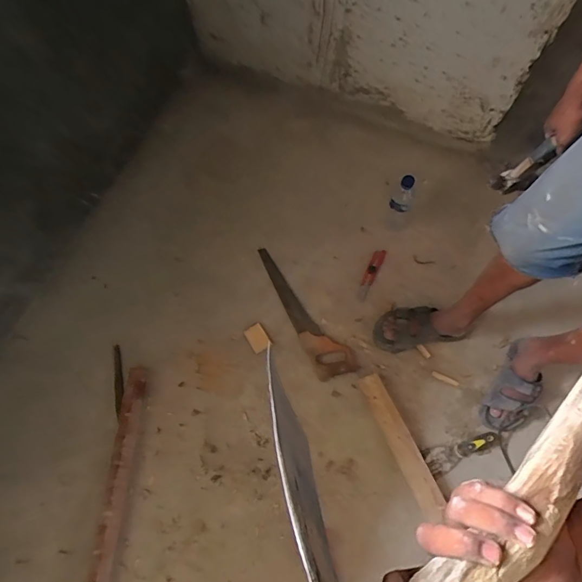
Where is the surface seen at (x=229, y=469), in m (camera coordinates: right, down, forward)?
(-0.157, 0.455, 1.017)

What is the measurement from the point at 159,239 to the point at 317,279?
54.1cm

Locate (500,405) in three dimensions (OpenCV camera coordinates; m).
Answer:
(0.530, 0.289, 1.010)

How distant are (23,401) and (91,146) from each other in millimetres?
687

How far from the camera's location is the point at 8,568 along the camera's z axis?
0.943 meters

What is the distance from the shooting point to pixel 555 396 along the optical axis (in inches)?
41.37

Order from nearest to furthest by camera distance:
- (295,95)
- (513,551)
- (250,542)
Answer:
1. (513,551)
2. (250,542)
3. (295,95)

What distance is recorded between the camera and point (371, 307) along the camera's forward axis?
1.158m

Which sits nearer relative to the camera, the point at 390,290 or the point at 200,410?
the point at 200,410

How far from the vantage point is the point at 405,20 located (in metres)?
1.012

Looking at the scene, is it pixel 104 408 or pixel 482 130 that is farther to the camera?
pixel 482 130

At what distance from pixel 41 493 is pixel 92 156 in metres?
0.876

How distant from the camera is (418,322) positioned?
1066mm

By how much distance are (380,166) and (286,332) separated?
623 millimetres

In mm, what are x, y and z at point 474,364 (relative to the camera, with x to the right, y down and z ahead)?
(500, 202, 1087)

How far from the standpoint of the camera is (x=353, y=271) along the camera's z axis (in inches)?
46.88

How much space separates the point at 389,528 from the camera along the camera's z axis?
3.088 feet

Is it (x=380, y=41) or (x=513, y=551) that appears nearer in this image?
(x=513, y=551)

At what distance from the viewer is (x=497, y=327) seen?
1105 millimetres

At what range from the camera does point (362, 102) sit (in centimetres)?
125.1

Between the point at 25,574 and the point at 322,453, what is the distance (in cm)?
75.9

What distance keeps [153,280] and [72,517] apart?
68.5cm

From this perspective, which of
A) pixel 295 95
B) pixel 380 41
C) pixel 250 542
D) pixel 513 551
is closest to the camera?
pixel 513 551
